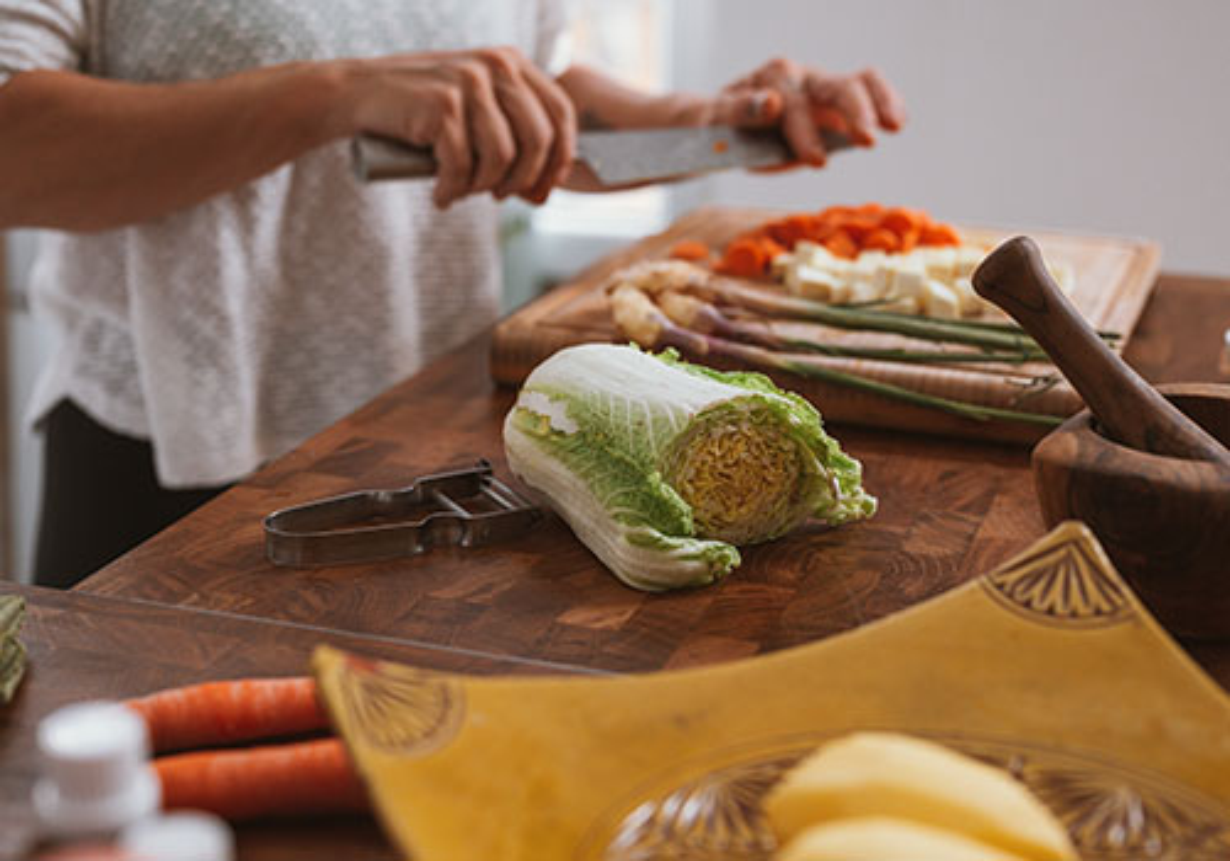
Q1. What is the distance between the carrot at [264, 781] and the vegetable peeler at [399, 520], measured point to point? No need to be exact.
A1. approx. 25 centimetres

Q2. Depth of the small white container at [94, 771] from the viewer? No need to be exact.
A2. approx. 67 centimetres

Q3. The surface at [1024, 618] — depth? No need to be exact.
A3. approx. 79 centimetres

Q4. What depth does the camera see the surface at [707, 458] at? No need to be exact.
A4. approx. 96 centimetres

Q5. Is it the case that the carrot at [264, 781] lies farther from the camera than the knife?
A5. no

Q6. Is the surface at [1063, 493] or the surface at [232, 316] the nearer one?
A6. the surface at [1063, 493]

